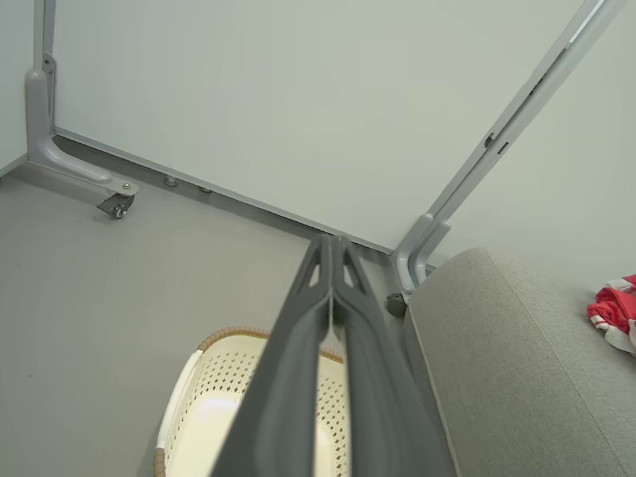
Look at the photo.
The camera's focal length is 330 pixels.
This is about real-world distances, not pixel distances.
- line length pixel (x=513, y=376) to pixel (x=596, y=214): 78 cm.
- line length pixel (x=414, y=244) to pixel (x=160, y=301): 69 cm.
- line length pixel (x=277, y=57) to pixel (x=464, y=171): 55 cm.
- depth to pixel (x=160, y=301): 63 cm.
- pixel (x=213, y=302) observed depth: 68 cm.
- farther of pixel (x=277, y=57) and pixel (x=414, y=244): Pixel (x=414, y=244).
